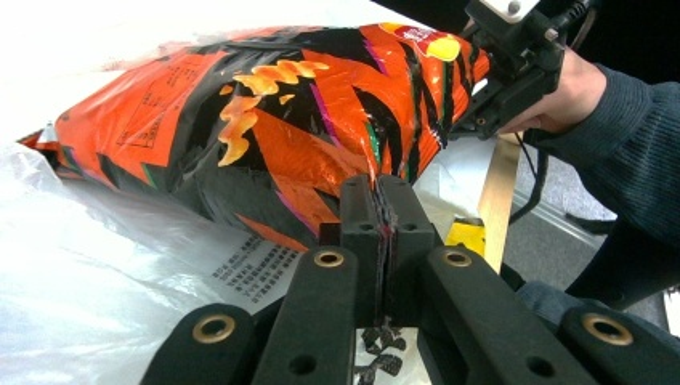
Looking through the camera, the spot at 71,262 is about 17 centimetres away.
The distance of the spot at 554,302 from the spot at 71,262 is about 38 centimetres.
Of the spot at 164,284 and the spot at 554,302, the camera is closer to the spot at 164,284.
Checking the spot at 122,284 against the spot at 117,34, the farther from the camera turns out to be the spot at 117,34.
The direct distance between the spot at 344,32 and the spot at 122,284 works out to 17 centimetres.
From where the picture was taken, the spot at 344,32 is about 17 centimetres away.
